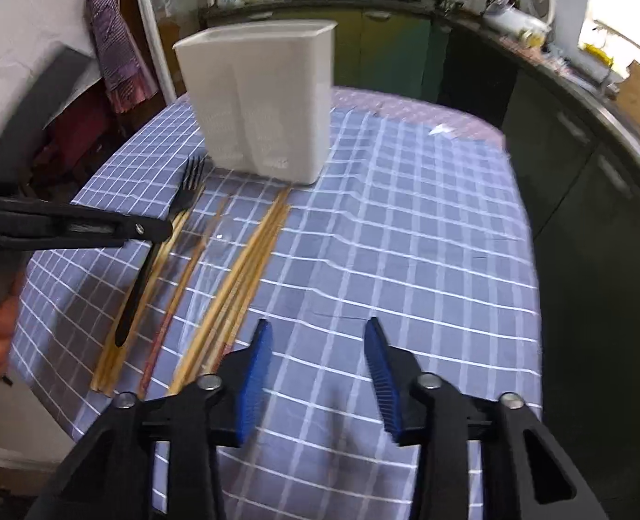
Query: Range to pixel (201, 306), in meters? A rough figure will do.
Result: 0.22 m.
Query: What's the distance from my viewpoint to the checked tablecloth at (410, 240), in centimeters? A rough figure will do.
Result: 25 cm.
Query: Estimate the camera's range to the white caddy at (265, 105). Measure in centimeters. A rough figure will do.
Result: 22 cm.
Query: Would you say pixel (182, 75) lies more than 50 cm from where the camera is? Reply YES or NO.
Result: NO.
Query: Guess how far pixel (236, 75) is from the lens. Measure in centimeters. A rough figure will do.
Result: 20 cm.
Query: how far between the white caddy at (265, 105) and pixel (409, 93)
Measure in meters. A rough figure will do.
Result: 1.78 m.
